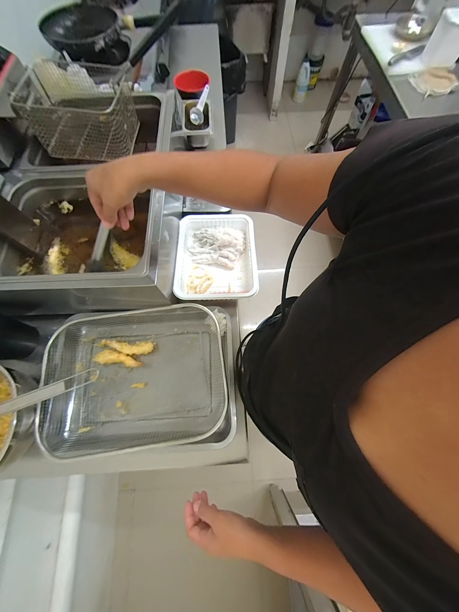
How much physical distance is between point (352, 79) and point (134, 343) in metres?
2.84

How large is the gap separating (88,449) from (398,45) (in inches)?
69.50

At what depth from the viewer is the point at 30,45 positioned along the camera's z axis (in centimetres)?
115.5

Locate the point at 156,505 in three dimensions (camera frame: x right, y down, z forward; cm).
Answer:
(-41.2, 113.4, 120.7)

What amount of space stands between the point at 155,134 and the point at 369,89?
54.06 inches

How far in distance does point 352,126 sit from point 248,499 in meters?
2.48

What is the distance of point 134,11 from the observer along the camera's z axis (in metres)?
0.87

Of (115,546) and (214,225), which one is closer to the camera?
(214,225)

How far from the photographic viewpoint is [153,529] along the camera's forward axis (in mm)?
1137

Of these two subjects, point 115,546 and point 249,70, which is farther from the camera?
point 249,70

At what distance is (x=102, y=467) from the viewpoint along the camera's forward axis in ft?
1.34

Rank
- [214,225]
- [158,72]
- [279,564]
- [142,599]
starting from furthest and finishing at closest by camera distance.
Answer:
[142,599] → [158,72] → [214,225] → [279,564]

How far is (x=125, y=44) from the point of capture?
0.73 m

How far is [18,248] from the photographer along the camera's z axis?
1.479 feet

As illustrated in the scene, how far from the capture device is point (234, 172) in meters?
0.29

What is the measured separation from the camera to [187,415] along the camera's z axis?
1.456 feet

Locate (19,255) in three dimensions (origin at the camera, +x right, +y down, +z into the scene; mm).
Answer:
(-448, -109, 455)

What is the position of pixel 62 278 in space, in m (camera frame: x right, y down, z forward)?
(-0.304, -0.050, 0.387)

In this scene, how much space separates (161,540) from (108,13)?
2.26 meters

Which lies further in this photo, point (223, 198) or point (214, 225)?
point (214, 225)

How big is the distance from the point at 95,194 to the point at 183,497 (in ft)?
5.50

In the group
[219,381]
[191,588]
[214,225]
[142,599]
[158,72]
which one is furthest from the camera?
[191,588]

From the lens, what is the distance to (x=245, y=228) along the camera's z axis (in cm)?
60.3
